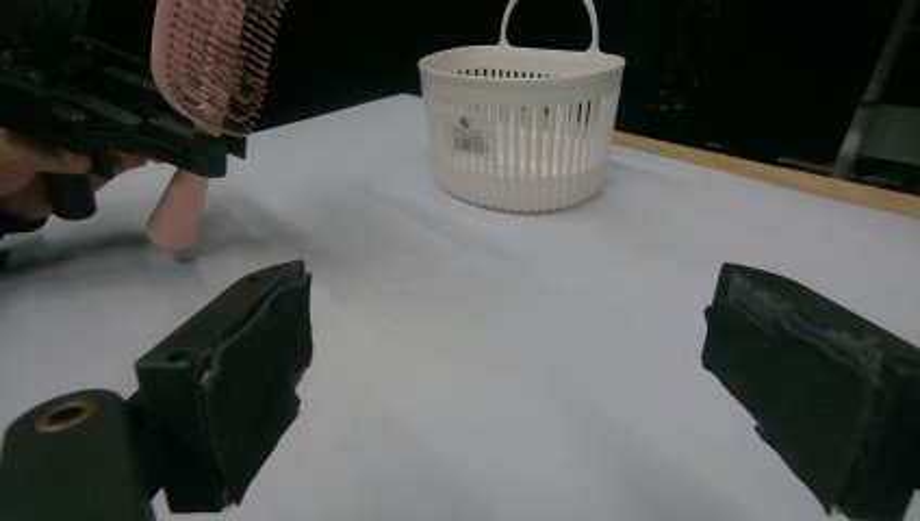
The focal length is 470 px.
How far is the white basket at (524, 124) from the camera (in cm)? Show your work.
Real size ≈ 14.3 cm
Edge pixels: (424, 106), (617, 106)
Size in pixels = 617 - 424 = 193 px
Depth = focal length · real size / size in pixels = 470 · 14.3 / 193 = 34.8 cm
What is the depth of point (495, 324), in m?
0.26
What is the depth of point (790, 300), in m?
0.08
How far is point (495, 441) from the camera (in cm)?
19.5
